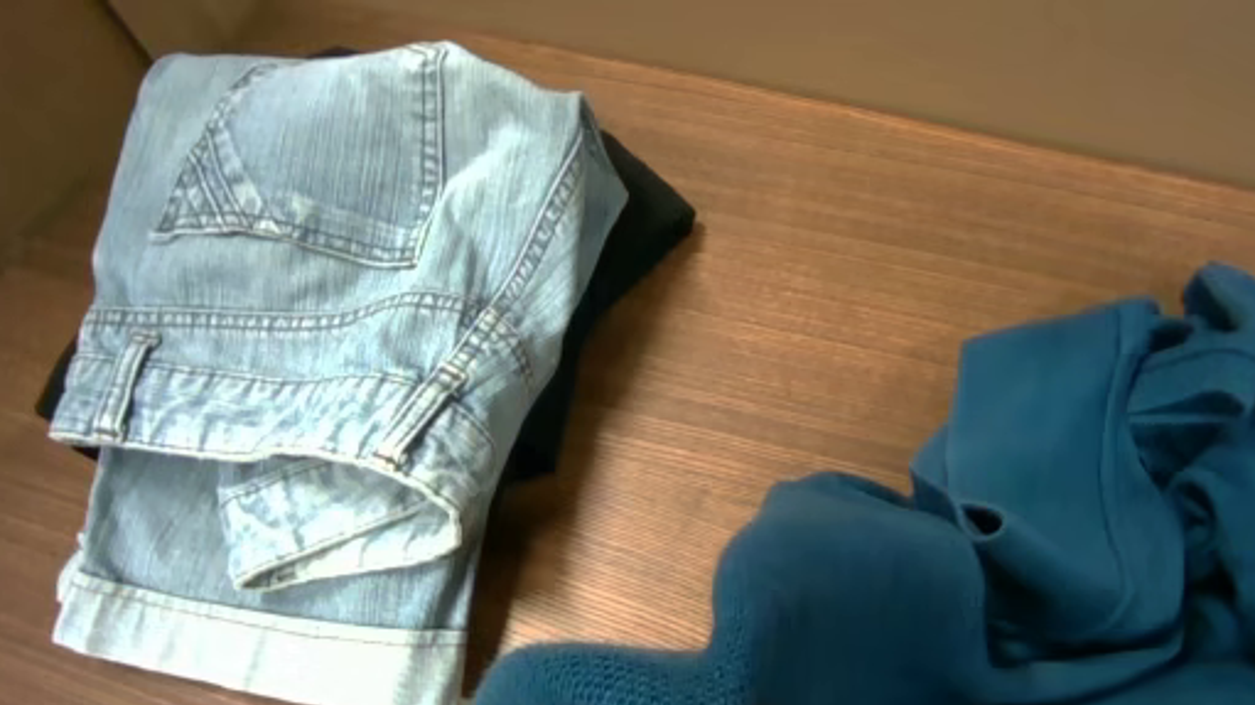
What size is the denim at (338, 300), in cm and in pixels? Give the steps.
Real size ≈ 29.5 cm
Edges: (235, 685), (407, 48)
Apparent size = √((407 − 235)² + (685 − 48)²) = 660 px
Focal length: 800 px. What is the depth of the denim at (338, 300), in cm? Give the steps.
Depth = focal length × real size / apparent size = 800 × 29.5 / 660 = 35.8 cm
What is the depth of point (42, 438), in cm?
43.1
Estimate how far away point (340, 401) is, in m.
0.321
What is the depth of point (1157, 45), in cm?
40.9
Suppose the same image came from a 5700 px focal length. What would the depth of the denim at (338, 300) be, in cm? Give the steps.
Depth = focal length × real size / apparent size = 5700 × 29.5 / 660 = 254.8 cm
